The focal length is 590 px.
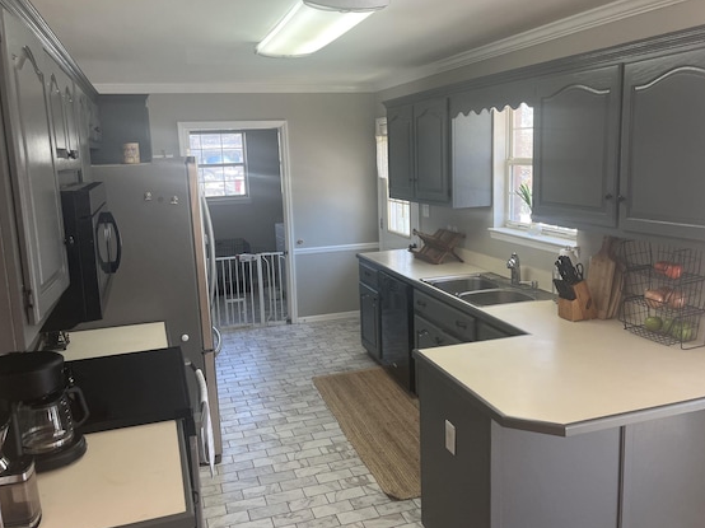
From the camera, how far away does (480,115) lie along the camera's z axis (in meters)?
4.16

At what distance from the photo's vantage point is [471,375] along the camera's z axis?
7.81 feet

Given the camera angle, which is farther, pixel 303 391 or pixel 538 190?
pixel 303 391

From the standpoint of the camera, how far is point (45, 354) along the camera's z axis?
2.01 meters

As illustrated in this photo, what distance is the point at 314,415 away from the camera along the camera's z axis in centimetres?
420

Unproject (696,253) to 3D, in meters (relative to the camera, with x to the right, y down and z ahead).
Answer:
(1.53, -0.05, 2.65)

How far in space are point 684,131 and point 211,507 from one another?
9.19 feet

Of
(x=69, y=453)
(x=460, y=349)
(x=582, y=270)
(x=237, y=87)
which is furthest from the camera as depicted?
(x=237, y=87)

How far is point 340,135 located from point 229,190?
2.79 metres

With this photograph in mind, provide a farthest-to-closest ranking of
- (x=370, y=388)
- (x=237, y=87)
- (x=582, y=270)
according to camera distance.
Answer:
1. (x=237, y=87)
2. (x=370, y=388)
3. (x=582, y=270)

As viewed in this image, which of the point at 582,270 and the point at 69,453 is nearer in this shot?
the point at 69,453

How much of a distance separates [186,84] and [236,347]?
102 inches

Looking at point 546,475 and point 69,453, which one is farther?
point 546,475

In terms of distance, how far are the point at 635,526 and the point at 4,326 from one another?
2.38 metres

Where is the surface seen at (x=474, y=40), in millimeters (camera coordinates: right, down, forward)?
(792, -1460, 3858)

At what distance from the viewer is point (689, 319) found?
105 inches

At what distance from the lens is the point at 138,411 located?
2.14 meters

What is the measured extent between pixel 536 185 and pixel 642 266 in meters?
0.67

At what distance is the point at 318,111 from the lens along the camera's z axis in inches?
244

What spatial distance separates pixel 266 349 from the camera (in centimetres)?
569

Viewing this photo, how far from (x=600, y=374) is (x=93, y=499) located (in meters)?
1.85

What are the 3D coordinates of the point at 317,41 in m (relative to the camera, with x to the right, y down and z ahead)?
(-0.20, -1.30, 3.44)

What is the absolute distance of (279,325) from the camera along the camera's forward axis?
6.46 metres
